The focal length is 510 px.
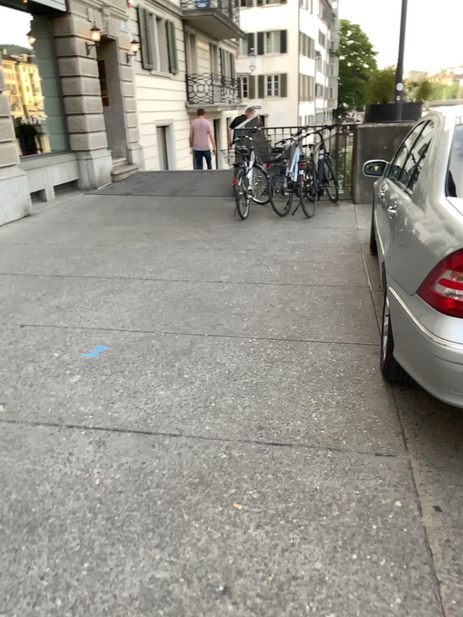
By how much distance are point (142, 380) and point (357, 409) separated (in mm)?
1178

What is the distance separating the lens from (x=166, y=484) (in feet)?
6.82

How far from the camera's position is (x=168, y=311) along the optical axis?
3855 mm

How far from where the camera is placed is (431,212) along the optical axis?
2213 mm

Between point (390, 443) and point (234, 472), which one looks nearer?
point (234, 472)

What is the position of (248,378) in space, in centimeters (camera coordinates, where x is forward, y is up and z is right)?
(288, -40, 9)

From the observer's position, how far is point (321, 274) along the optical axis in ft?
15.0

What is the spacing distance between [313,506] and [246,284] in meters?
2.61

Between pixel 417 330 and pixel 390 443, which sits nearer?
pixel 417 330

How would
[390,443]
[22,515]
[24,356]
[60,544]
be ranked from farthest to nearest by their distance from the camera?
[24,356] > [390,443] > [22,515] > [60,544]

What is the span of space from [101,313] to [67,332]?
1.23ft

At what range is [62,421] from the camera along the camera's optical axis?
2.51 m

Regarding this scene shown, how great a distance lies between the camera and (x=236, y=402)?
2643 millimetres

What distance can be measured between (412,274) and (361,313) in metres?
1.65

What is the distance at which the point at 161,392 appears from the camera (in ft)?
9.04

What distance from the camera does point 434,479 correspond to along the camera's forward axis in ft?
6.84

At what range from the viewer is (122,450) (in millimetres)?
2289

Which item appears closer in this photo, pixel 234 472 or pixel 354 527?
pixel 354 527

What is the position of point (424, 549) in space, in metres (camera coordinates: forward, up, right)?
(1.75, -0.83, 0.66)

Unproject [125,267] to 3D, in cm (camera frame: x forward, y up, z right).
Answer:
(485, 37, -101)

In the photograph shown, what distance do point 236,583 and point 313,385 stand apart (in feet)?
4.29

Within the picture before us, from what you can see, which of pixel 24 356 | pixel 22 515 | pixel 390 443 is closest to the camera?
pixel 22 515

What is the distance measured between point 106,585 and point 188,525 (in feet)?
1.14
